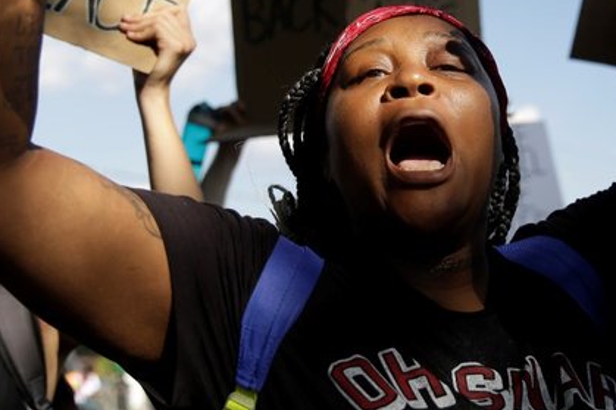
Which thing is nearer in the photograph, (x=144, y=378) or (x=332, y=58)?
(x=144, y=378)

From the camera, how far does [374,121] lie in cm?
172

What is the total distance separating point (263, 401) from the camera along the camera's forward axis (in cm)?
147

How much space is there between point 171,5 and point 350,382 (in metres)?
1.59

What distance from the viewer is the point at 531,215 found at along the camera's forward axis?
4.53 m

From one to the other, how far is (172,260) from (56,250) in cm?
17

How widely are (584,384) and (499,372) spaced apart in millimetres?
146

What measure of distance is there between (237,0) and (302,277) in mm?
2259

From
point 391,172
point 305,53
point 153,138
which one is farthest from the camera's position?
point 305,53

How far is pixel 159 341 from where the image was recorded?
1.51m

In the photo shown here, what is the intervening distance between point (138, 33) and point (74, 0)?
0.58 feet

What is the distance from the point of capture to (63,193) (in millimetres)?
1405

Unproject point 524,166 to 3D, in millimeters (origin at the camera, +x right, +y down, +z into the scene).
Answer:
(917, -161, 4644)

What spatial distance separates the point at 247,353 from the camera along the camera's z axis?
4.87 ft

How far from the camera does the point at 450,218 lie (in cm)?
171

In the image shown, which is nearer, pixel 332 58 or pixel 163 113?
pixel 332 58

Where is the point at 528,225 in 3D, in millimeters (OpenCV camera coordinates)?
(409, 39, 2033)

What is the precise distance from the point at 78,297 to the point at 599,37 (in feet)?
5.98

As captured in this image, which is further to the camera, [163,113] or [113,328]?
[163,113]

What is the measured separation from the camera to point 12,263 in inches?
54.2

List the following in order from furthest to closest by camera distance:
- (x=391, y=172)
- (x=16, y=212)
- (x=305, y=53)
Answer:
(x=305, y=53), (x=391, y=172), (x=16, y=212)

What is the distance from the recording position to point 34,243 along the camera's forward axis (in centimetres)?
137

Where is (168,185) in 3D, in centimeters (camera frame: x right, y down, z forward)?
(-30, -4, 245)
